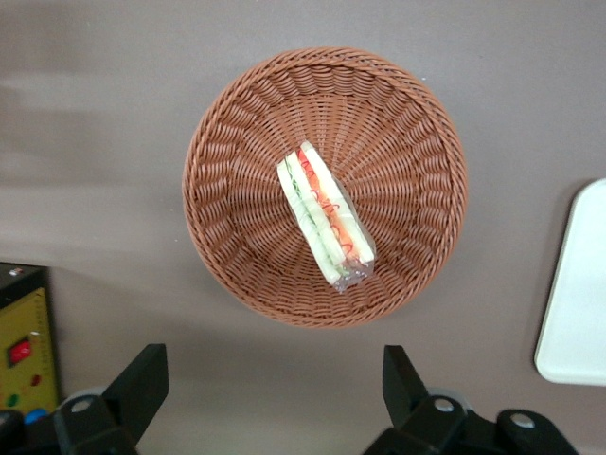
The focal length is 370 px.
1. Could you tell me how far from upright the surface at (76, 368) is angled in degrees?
approx. 90°
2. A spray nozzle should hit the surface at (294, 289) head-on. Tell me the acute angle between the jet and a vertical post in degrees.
approx. 57°
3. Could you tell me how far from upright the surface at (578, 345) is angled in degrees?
approx. 89°
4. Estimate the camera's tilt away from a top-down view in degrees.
approx. 15°
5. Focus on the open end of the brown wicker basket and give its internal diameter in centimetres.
approx. 27.3 centimeters
